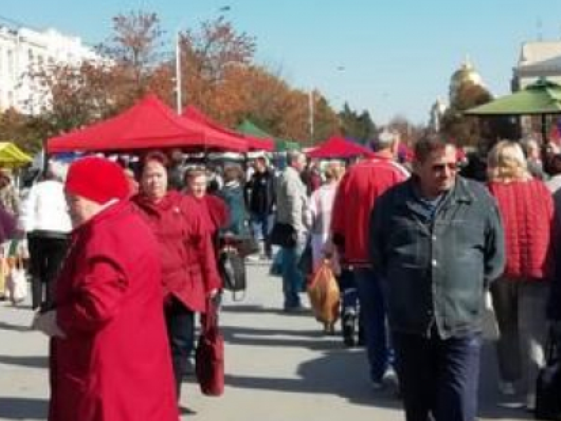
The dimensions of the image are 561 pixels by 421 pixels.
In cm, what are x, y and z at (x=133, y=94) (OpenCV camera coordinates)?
(-610, -482, 4720)

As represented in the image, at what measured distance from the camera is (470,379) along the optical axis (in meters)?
5.19

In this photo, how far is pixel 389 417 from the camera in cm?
755

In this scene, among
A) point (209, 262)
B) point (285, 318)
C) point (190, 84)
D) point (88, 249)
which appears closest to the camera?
point (88, 249)

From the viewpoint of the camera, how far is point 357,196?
324 inches

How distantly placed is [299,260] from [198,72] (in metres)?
39.2

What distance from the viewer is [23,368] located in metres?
9.76

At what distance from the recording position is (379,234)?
5508 mm

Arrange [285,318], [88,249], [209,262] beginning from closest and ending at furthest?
[88,249] → [209,262] → [285,318]

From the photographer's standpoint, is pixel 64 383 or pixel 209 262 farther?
pixel 209 262

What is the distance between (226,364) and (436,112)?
6477cm

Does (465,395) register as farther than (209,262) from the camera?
No

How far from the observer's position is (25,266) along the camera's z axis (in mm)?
15923

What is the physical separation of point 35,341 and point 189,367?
289 cm

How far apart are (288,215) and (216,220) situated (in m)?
5.10

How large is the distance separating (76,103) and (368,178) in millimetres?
39334

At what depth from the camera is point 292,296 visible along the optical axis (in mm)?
13464

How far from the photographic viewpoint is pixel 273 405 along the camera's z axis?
8.06 meters

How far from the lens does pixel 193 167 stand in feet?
33.6

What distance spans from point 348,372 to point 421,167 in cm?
428

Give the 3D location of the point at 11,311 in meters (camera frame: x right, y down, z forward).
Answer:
(-3.36, 1.26, 14.04)

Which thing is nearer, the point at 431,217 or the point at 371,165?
the point at 431,217

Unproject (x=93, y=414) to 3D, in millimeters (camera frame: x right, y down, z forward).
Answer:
(-731, 797, 4366)
